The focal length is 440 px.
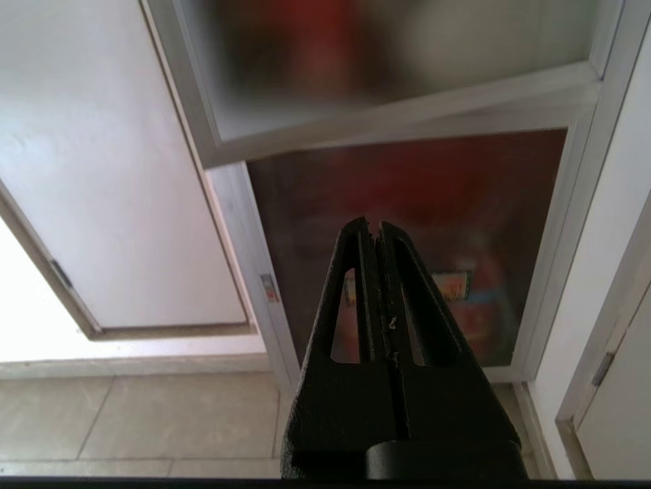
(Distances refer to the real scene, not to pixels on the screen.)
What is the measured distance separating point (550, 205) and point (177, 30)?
2.306 ft

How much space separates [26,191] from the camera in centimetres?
112.9

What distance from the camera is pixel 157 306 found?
4.509 ft

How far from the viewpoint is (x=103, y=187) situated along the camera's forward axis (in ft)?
3.63

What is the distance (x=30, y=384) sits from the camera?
1560 millimetres

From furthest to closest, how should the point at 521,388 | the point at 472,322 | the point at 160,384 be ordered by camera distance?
the point at 160,384 > the point at 521,388 > the point at 472,322

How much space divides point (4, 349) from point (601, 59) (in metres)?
1.84

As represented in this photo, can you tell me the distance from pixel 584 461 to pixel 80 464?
136.9 cm

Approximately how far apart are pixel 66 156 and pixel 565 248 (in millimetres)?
1143

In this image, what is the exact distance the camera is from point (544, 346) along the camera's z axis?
108.6cm

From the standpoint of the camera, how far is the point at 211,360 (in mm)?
1483

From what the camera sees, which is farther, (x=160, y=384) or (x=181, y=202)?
(x=160, y=384)

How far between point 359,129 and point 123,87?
1.979 feet

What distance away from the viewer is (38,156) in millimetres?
1063

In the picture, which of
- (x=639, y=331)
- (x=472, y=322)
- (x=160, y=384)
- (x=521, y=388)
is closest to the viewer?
(x=639, y=331)

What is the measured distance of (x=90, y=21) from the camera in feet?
2.84

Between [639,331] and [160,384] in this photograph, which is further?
[160,384]

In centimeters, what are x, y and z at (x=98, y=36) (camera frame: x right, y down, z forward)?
(-45.1, -41.4, 88.3)

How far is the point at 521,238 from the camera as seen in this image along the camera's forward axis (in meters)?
0.88

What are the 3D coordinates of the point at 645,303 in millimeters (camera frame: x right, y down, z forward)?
(535, 99, 717)

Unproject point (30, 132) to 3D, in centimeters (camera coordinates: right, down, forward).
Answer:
(-67.7, -25.8, 102.2)

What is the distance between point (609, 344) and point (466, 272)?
0.30 meters
